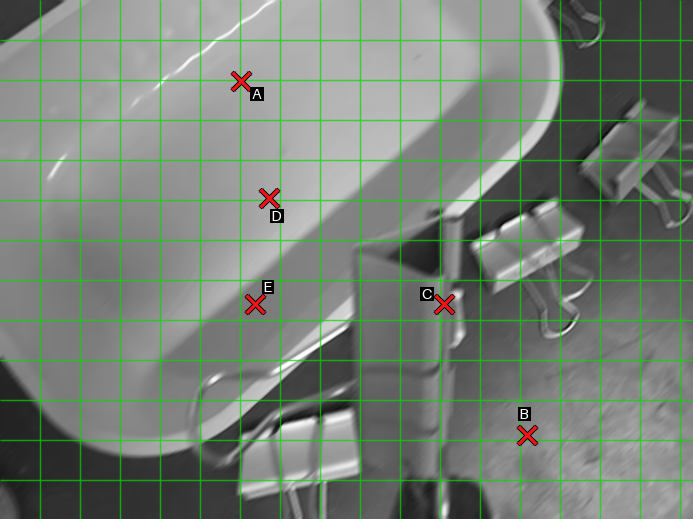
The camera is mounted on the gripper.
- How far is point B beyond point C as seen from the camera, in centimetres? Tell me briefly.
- by 20.0 centimeters
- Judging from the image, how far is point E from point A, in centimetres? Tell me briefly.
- Around 10.7 centimeters, point to point.
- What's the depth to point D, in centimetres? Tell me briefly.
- Roughly 29.4 centimeters from the viewpoint.
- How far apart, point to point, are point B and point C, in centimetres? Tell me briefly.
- Close to 22.7 centimeters.
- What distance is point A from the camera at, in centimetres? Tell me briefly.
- Close to 30.0 centimeters.
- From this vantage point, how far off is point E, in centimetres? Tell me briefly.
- Roughly 29.0 centimeters from the viewpoint.
